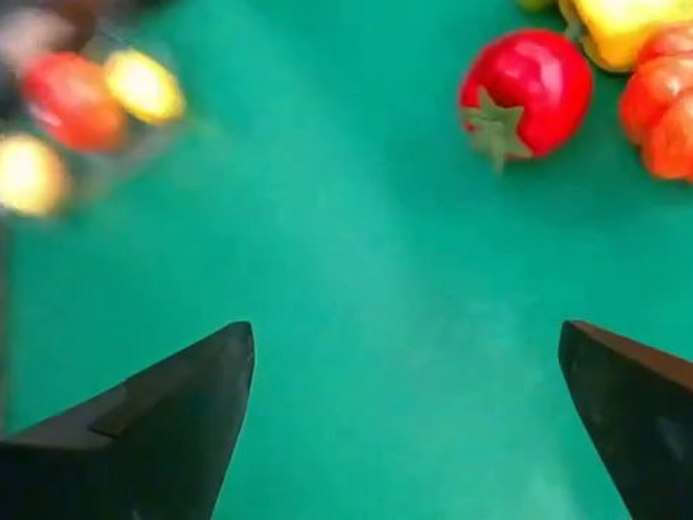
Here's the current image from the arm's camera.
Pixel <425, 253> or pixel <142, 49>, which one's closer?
pixel <425, 253>
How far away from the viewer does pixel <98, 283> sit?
42.8 cm
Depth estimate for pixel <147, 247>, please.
41.4 cm
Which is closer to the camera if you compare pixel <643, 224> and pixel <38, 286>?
pixel <643, 224>
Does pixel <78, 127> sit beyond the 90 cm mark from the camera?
no
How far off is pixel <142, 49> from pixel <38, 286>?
27.1 cm
